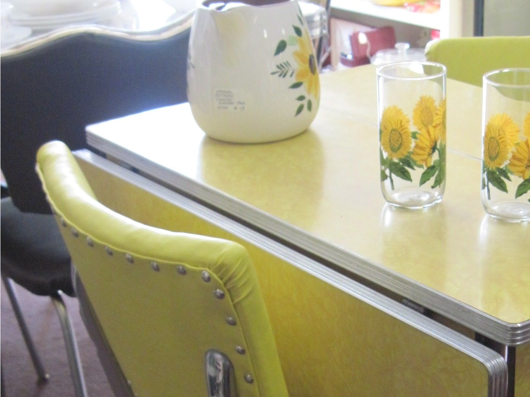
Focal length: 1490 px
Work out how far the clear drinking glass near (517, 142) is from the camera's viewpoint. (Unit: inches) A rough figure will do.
It's about 60 in away.
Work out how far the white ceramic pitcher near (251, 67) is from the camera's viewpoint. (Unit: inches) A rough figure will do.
It's about 70 in away.
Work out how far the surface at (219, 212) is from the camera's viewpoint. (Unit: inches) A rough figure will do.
It's about 68 in away.
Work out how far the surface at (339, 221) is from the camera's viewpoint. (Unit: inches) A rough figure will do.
It's about 63 in away.
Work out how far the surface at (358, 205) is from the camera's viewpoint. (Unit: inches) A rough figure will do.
It's about 65 in away.
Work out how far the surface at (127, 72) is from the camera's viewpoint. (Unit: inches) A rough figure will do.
It's about 90 in away.
